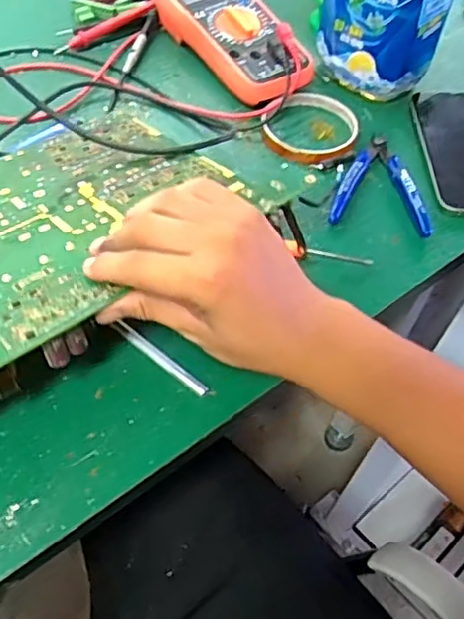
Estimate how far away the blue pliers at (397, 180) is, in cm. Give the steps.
Edge pixels: (328, 216), (430, 216)
Real span across the line of sight ≈ 8.2 cm
Span in the image = 430 - 328 = 102 px
Focal length ≈ 630 px
Depth = focal length × real span / span in the image = 630 × 8.2 / 102 = 50.6 cm
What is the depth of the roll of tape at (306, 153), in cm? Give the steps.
Edge pixels: (263, 128), (359, 128)
Real span across the line of sight ≈ 8.3 cm
Span in the image = 359 - 263 = 96 px
Depth = focal length × real span / span in the image = 630 × 8.3 / 96 = 54.5 cm
